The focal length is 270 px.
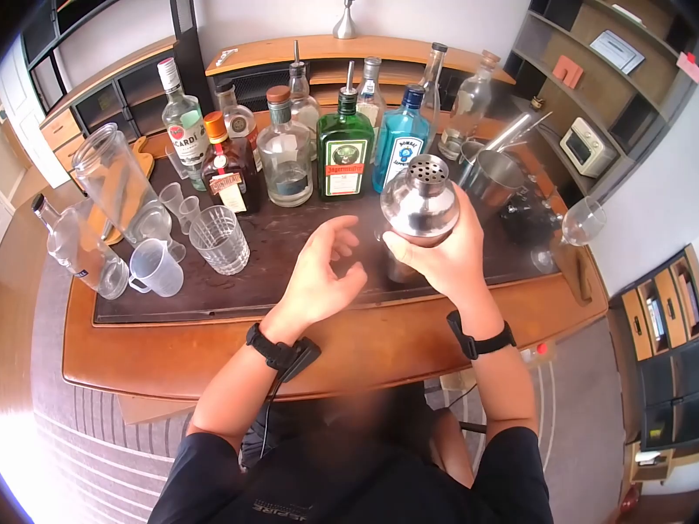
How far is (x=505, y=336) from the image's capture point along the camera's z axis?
28.3cm

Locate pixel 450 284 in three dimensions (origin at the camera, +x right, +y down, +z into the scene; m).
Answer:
(0.107, 0.024, 0.273)

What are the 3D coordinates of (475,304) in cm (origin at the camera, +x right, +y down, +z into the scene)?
(14.1, 4.8, 27.7)

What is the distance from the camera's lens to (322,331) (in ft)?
1.315

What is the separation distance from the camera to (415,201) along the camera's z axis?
25.1 cm

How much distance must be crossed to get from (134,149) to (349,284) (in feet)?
2.568

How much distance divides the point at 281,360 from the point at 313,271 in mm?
116

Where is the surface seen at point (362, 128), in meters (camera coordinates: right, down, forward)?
(0.020, -0.216, 0.397)

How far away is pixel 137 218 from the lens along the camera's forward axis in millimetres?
420

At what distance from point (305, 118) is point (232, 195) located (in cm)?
23.5

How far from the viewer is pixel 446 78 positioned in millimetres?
1454

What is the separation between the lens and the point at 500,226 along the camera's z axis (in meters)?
0.554

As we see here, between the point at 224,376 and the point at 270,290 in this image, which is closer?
the point at 224,376

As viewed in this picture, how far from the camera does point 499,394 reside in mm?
276

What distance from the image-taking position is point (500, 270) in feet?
1.732

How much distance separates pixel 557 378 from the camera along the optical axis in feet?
3.335

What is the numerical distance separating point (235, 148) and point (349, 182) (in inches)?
8.38

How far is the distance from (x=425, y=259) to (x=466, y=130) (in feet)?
1.498

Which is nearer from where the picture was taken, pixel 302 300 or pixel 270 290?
pixel 302 300

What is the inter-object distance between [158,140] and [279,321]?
0.734 meters
